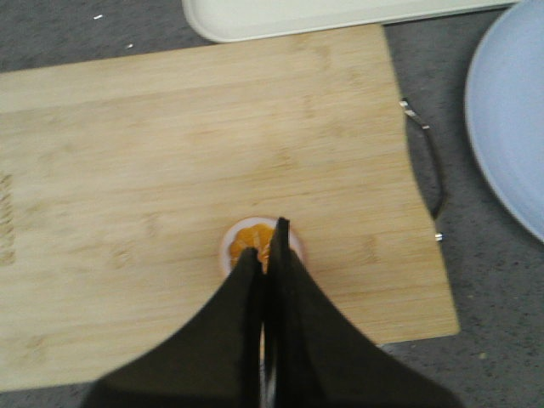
The spot at pixel x=313, y=255 is at a depth of 294 mm.
Between the spot at pixel x=314, y=42 and the spot at pixel x=195, y=367, the one that comes first in depth is the spot at pixel x=195, y=367.
The camera sees the spot at pixel x=342, y=177 at a depth of 306 mm.
A straight line from the spot at pixel x=313, y=255 to the spot at pixel x=342, y=177 would be 61 mm long.
